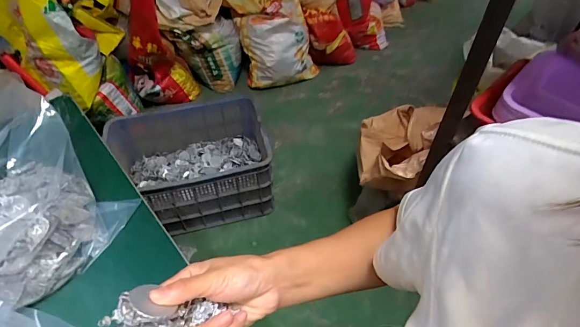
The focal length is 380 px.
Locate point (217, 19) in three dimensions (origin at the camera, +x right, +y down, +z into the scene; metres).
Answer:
(-0.329, -0.649, 1.717)

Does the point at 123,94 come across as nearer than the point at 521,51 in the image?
No

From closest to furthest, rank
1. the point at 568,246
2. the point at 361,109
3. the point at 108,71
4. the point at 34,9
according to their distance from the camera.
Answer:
the point at 568,246 < the point at 34,9 < the point at 108,71 < the point at 361,109

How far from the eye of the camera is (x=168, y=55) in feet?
5.248

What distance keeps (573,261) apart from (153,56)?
5.324 feet

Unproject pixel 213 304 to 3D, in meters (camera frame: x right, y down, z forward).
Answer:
(-0.066, 0.121, 0.329)

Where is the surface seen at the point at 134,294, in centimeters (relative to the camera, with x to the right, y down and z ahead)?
(-12.3, 10.4, 30.0)

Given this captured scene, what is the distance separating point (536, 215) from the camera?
202 millimetres

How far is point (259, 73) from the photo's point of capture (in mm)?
1794

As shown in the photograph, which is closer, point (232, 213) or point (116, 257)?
point (116, 257)

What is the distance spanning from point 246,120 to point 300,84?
1.640 feet

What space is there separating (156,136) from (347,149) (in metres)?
0.766

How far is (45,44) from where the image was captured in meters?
1.322

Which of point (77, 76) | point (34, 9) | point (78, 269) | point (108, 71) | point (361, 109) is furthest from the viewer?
point (361, 109)

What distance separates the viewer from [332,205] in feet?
4.784

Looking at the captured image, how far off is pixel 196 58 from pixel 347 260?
1.578 meters

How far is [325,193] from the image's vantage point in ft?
4.864

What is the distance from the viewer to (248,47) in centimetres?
181.8

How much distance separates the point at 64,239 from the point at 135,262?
9.0cm

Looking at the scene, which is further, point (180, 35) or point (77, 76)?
point (180, 35)

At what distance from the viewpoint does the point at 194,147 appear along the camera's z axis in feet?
4.741

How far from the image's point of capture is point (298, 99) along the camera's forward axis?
5.766 feet

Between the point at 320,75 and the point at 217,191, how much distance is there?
94.3cm
